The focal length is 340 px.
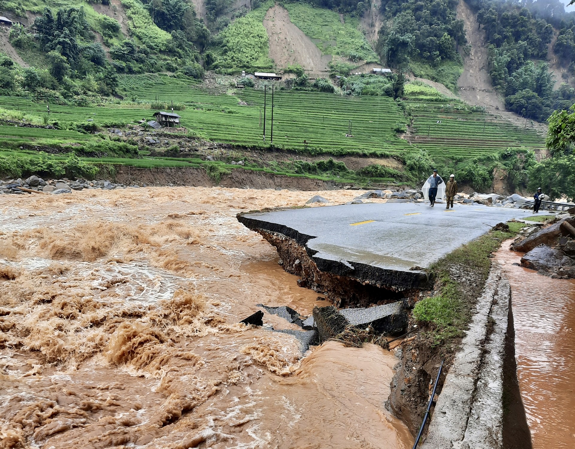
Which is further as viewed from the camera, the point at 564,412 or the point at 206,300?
the point at 206,300

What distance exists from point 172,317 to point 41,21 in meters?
74.1

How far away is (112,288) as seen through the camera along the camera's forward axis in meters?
6.05

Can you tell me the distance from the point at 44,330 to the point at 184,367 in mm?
2140

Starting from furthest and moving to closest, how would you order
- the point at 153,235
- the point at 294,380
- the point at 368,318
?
the point at 153,235
the point at 368,318
the point at 294,380

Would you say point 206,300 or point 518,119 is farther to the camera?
point 518,119

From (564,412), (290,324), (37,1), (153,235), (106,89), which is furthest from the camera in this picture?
(37,1)

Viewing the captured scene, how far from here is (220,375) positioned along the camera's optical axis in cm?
357

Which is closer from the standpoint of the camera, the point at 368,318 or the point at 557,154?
the point at 368,318

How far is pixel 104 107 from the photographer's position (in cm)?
4312

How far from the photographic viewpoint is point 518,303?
4453 mm

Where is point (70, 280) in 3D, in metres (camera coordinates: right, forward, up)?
(-3.97, 6.21, -1.01)

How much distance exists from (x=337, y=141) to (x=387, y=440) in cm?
4452

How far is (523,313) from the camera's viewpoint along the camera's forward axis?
411cm

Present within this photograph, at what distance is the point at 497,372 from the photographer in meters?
2.56

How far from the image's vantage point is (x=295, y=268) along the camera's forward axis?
7391 millimetres

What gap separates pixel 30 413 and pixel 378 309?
374 centimetres

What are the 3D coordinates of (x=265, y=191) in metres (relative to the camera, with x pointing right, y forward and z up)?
(-1.75, 27.08, 2.61)

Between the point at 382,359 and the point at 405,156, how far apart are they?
142ft

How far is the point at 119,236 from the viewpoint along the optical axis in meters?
9.25

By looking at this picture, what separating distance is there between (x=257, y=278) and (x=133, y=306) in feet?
8.59

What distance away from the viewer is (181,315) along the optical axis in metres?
5.09

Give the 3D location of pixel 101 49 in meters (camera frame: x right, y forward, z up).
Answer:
(-33.08, 60.62, 31.21)
